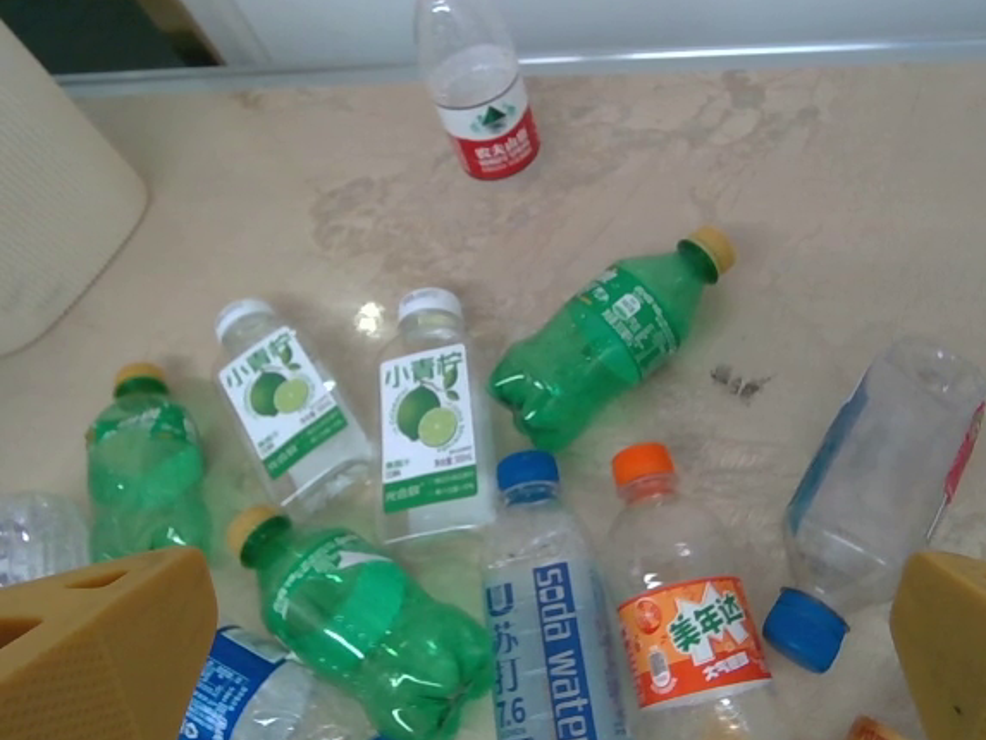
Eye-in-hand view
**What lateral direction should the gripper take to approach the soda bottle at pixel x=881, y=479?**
Right.

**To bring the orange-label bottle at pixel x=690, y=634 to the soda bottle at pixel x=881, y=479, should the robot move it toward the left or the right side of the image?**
Right.

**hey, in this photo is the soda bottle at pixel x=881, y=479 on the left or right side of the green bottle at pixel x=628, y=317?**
Right.

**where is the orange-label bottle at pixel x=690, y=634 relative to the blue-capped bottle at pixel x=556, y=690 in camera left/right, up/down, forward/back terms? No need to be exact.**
54 mm to the right; 24 mm up; 1 mm back.

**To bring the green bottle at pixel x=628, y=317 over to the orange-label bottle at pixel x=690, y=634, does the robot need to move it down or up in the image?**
Down.

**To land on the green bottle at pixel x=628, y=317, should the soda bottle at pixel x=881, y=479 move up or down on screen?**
Up.

